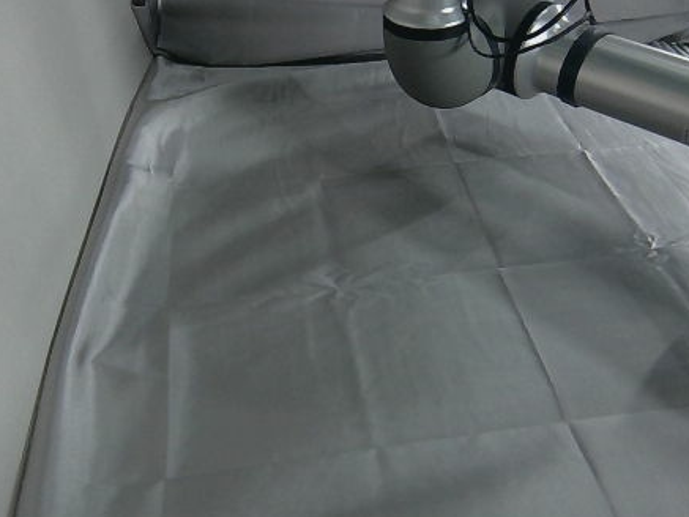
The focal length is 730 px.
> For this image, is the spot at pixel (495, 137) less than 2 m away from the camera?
Yep
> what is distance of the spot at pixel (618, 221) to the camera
About 889 mm
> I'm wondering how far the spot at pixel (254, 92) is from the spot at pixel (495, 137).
About 374 mm
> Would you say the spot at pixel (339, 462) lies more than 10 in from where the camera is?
Yep
